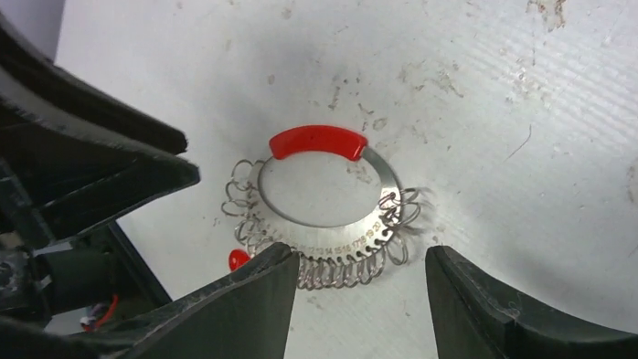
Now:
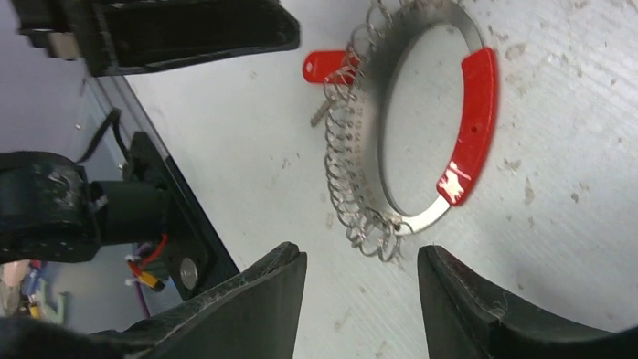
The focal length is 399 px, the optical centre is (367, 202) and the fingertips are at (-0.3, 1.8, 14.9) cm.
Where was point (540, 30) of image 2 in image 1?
[395, 108]
